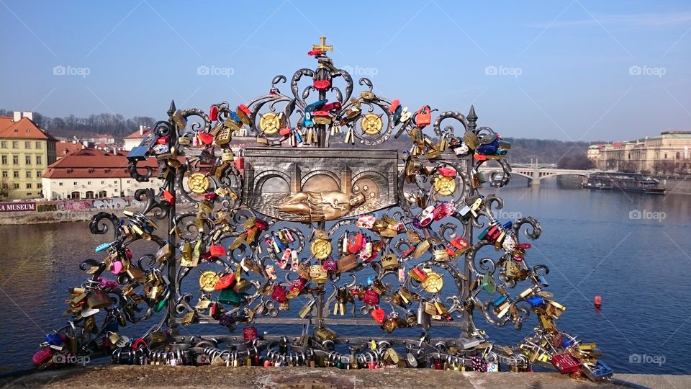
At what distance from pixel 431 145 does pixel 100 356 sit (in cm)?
934

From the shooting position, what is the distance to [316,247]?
1318 centimetres

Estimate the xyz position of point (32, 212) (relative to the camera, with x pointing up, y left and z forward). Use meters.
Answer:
(-1.76, 30.00, 51.84)

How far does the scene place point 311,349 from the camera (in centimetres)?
1289

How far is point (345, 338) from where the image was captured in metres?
13.5

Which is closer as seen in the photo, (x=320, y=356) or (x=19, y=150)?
(x=320, y=356)

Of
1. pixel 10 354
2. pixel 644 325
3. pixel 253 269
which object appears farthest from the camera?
pixel 644 325

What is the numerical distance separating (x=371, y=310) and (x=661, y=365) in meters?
13.9

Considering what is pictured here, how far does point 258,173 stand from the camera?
13312 millimetres

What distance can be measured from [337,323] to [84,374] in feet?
19.0

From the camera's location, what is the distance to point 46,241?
42688mm

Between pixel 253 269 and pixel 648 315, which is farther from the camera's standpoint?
pixel 648 315

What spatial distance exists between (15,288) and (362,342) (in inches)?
913

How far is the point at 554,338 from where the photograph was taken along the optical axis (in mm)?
12609

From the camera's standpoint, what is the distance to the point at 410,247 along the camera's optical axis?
13.5 meters

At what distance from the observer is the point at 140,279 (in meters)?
13.0

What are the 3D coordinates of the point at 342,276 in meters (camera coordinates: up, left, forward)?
(-4.15, 0.13, 27.42)

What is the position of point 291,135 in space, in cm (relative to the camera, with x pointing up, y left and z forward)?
(147, 135, 1357)

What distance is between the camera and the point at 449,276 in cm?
2798

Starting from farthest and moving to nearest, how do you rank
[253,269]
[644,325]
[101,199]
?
1. [101,199]
2. [644,325]
3. [253,269]

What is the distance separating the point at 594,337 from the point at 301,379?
53.7 feet

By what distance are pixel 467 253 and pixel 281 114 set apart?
19.0ft

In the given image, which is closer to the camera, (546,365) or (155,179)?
(546,365)
